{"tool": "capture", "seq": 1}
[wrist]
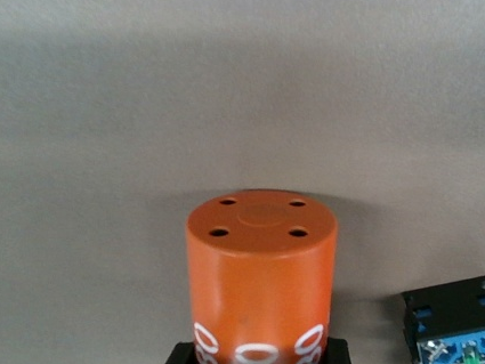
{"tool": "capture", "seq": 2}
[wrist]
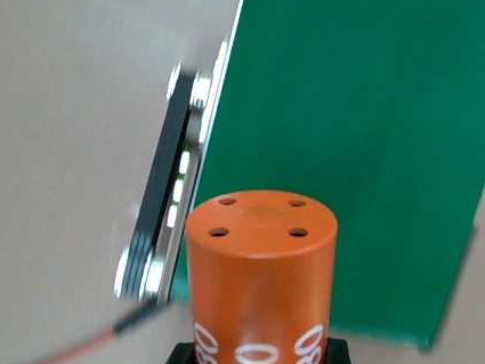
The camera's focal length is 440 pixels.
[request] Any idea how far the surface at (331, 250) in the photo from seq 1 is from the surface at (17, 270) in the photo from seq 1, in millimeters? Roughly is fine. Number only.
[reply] 124
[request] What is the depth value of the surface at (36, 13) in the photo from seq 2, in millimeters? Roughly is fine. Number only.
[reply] 279
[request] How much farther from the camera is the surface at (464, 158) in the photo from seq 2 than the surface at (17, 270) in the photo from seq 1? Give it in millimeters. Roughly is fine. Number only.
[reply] 43
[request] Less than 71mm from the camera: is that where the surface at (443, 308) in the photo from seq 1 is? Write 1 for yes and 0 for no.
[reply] 0
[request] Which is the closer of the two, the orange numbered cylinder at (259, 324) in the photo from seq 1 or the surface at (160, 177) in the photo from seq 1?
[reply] orange numbered cylinder at (259, 324) in the photo from seq 1
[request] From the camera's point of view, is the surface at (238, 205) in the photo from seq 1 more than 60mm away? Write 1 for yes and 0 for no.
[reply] 1
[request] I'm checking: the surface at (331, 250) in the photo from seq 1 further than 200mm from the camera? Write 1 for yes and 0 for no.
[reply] 0
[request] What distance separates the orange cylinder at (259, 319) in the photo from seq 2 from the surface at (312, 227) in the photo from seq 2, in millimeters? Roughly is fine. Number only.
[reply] 29
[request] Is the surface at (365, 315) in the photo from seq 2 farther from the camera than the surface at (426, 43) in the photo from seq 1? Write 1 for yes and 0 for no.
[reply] 1
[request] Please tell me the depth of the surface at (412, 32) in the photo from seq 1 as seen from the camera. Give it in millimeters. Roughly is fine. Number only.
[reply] 127
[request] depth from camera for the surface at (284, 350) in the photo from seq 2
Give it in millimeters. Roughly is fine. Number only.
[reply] 121
